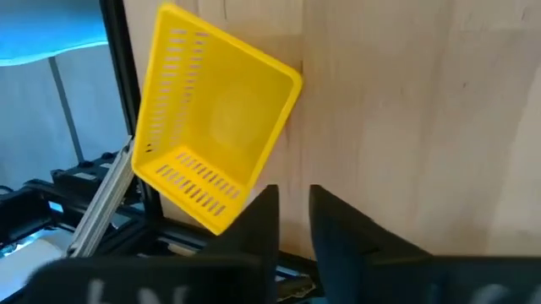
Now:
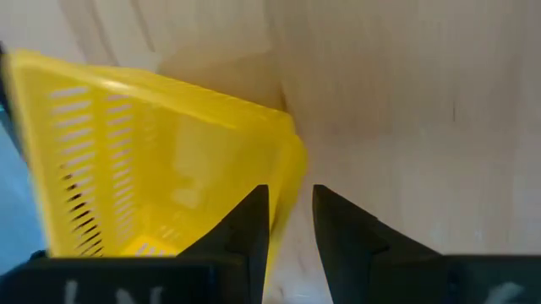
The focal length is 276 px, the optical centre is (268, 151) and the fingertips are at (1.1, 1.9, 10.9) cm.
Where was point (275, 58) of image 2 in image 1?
[303, 39]
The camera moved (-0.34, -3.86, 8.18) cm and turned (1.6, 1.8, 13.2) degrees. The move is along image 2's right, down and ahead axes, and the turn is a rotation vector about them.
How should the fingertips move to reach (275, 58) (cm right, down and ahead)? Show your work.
Same point in image 1: (303, 39)
Lens distortion: small
Without the rotation = (303, 39) rotated by (-1.6, -1.8, -13.2) degrees = (269, 44)
Shift in y = 44 - 58 = -14 px
Pixels from centre = 44 - 151 = -107 px
Depth = (focal length * move down - pixels from centre * move ahead) / shift = (276 * (-3.86) - (-107) * 8.18) / (-14) = (-1065.36 - (-875.26)) / (-14) = -190.1 / (-14) = 13.6 cm
Right of the camera = (x - centre x) * depth / focal length = (275 - 268) * 13.6 / 276 = 0.3 cm
Down from the camera = (y - centre y) * depth / focal length = (58 - 151) * 13.6 / 276 = -4.6 cm
From the fingertips = (right, down, depth) - fingertips = (0.3, -4.6, 13.6) - (1.1, 1.9, 10.9) = (-0.8, -6.5, 2.7) cm
Is that point where the fingertips would close? no
